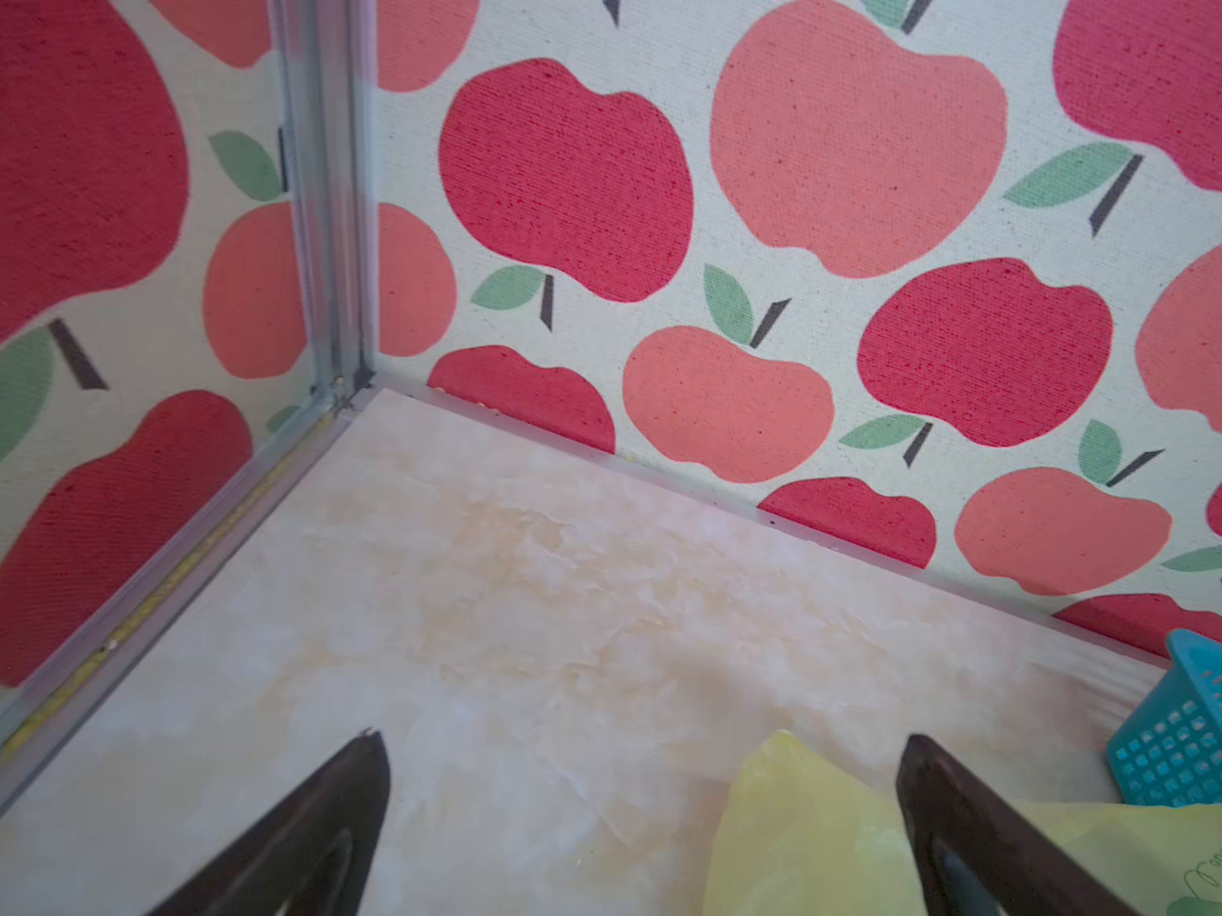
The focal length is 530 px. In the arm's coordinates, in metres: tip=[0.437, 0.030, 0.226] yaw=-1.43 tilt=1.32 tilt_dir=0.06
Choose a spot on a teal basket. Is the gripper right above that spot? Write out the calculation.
Teal basket: pixel (1208, 718)
Spot straight below the gripper: below the image
Gap right in the image ~ 0.410 m
Gap up in the image ~ 0.106 m
Image right, in the arm's axes = (cos(yaw), sin(yaw)) = (cos(-1.43), sin(-1.43)) = (0.140, -0.990)
Image up, in the arm's axes = (-sin(yaw), cos(yaw)) = (0.990, 0.140)
Move = gap right * image right + gap up * image up = 0.410 * (0.140, -0.990) + 0.106 * (0.990, 0.140) = (0.162, -0.391) m
Goal = tip + move = (0.437, 0.030) + (0.162, -0.391) = (0.599, -0.361) m
Length of the move = sqrt(0.162**2 + (-0.391)**2) = 0.423 m
Lined up (within 0.02 m)? 0.423 >= 0.02, so no
